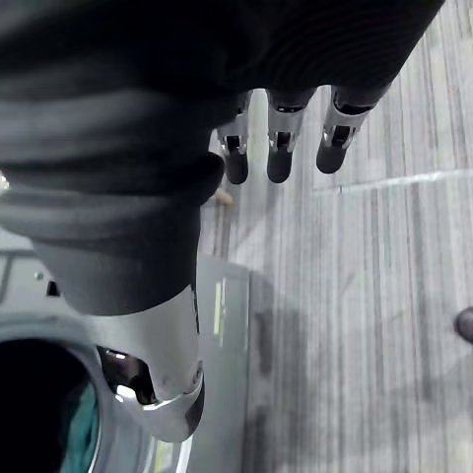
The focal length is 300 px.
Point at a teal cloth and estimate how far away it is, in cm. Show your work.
Pixel: (84, 409)
Endpoints: (68, 426), (98, 430)
Apparent size = √((98 - 68)² + (430 - 426)²) = 30 px
Actual size ≈ 3.9 cm
Distance = focal length · actual size / apparent size = 300 · 3.9 / 30 = 39.0 cm
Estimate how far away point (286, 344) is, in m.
0.65
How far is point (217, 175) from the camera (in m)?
0.06
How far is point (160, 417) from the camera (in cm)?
7.2
